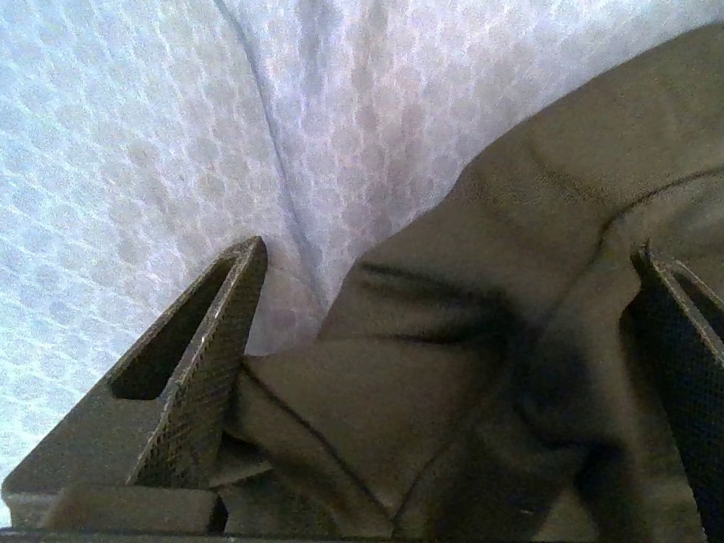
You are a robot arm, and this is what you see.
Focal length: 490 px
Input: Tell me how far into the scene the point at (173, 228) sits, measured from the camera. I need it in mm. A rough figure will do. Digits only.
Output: 127
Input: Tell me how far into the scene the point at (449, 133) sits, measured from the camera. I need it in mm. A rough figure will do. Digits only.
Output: 128
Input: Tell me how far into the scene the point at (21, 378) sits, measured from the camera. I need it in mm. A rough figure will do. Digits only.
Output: 130
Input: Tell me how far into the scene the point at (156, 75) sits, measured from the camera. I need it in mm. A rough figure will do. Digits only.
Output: 121
